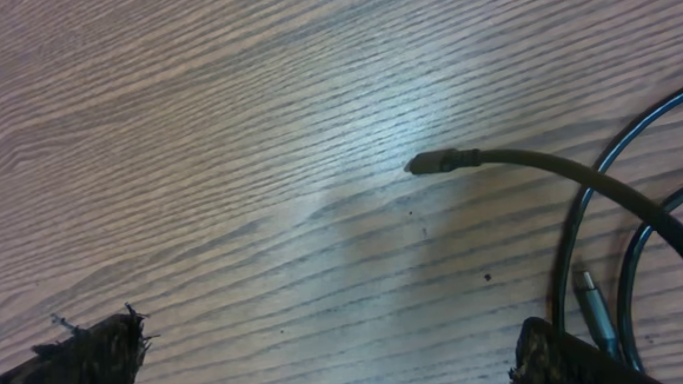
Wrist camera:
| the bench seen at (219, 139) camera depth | 8.2 in |
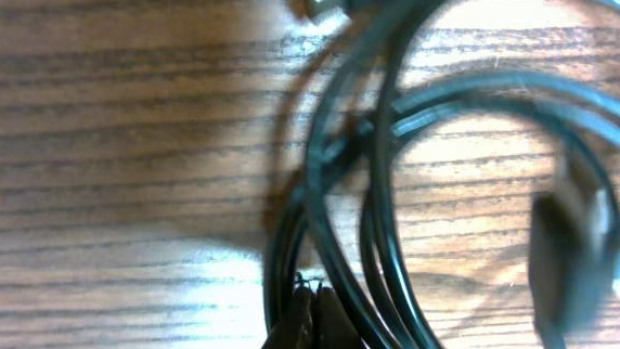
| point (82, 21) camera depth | 2.8 in |
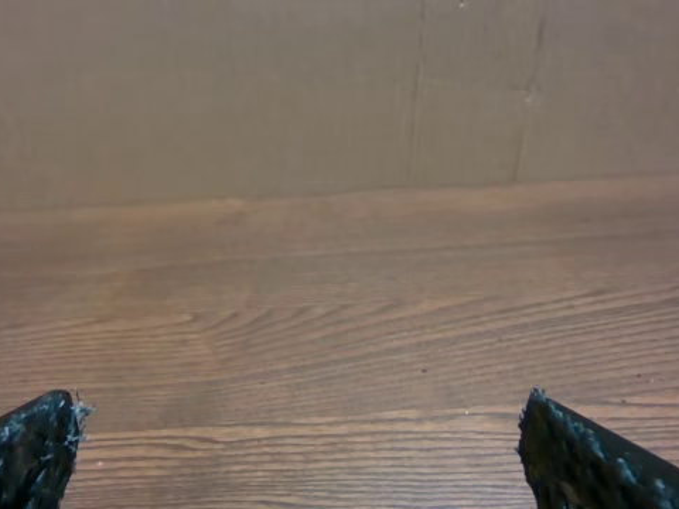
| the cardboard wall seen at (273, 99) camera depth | 22.1 in |
